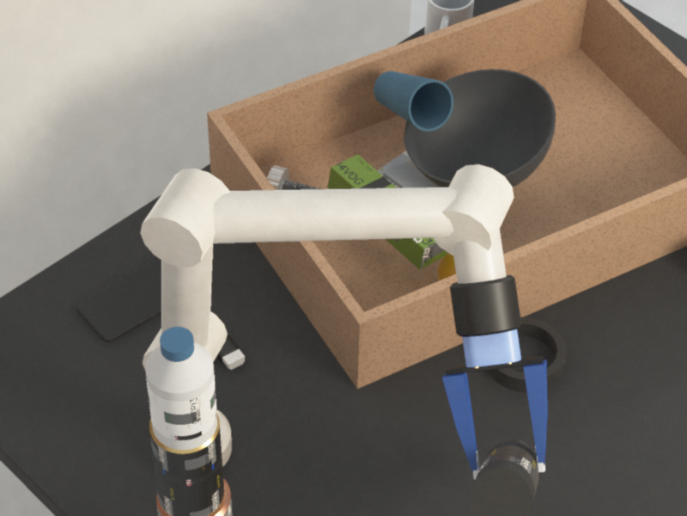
### how wide would u say the bottle seen at 181,390 is
Measured across, the bottle seen at 181,390 comes to 6 centimeters.

### What's the actual width across the cup seen at 415,99?
The cup seen at 415,99 is roughly 6 centimeters across.

### Now determine: the cup seen at 415,99 or the bottle seen at 181,390, which is farther from the camera?
When the cup seen at 415,99 and the bottle seen at 181,390 are compared by camera distance, the farther is the cup.

### What depth does the camera see the bowl seen at 487,128 at?
The z-distance from the camera to the bowl seen at 487,128 is 216 centimeters.

